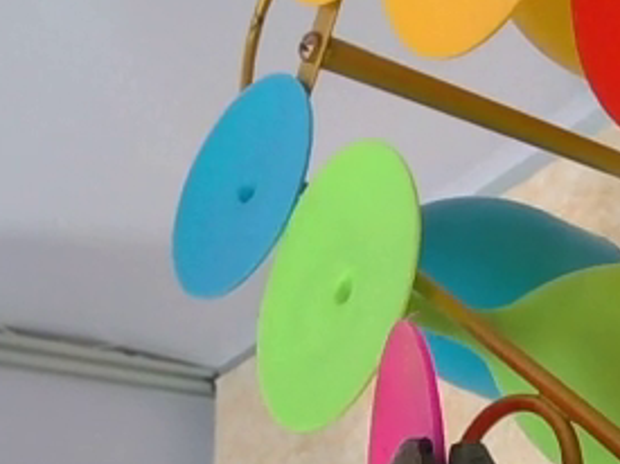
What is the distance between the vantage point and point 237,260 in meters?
0.27

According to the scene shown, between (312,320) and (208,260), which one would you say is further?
(208,260)

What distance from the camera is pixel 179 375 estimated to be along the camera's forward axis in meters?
1.12

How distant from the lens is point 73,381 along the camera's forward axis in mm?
1075

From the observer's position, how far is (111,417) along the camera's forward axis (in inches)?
42.48

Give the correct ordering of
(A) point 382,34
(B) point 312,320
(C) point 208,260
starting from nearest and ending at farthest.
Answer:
(B) point 312,320 < (C) point 208,260 < (A) point 382,34

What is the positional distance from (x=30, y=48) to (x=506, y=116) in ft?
1.40

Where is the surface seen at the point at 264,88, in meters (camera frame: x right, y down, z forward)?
(-0.013, -0.045, 0.294)

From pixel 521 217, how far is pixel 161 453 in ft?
2.78

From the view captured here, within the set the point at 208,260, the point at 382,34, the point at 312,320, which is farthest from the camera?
the point at 382,34

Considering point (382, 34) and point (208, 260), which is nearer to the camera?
point (208, 260)

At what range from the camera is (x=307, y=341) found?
23.0 centimetres

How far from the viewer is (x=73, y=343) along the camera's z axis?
42.20 inches

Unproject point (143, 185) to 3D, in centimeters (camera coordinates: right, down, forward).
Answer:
(-13.7, -3.7, 79.1)

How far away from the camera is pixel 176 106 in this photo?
2.274 ft

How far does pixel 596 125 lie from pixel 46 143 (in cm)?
42.1

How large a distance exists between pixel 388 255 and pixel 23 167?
618 mm

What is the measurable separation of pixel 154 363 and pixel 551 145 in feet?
2.84

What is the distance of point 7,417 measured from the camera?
1.02 metres

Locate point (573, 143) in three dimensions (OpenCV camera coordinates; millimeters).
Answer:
(97, -33, 318)

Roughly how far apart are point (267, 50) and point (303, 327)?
427mm

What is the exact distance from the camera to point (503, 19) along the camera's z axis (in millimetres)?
180
